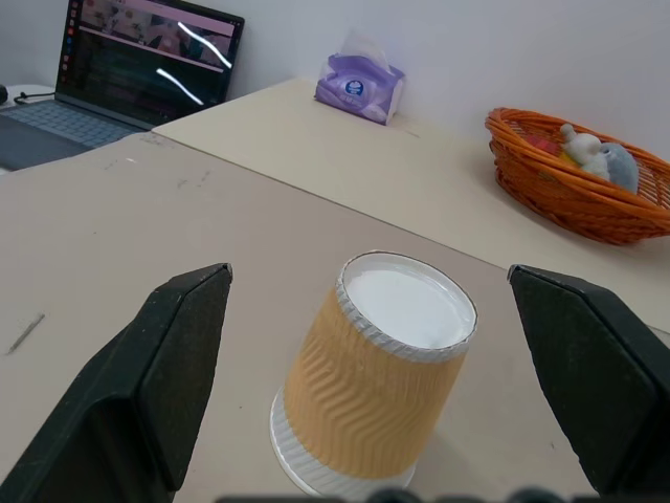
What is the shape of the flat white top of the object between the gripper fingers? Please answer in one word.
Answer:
Circular
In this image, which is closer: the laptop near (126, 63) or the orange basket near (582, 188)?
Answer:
the orange basket
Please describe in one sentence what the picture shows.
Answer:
An upside-down paper cup with a brown ridged sleeve stands on a table between two dark gripper fingers, with a purple tissue pack and an orange wicker basket behind it.
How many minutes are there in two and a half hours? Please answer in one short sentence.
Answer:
There are 150 minutes in two and a half hours.
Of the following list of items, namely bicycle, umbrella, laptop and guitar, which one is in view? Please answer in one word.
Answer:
Laptop
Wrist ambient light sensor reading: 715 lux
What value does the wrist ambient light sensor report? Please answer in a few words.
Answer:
715 lux
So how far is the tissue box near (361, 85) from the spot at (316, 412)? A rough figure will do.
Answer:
0.56 m
